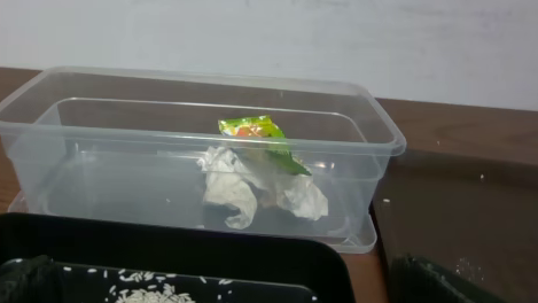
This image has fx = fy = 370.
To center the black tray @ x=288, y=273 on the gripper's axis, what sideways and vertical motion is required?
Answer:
right 5.0 centimetres, then down 14.6 centimetres
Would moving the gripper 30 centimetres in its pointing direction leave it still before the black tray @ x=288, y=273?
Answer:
no
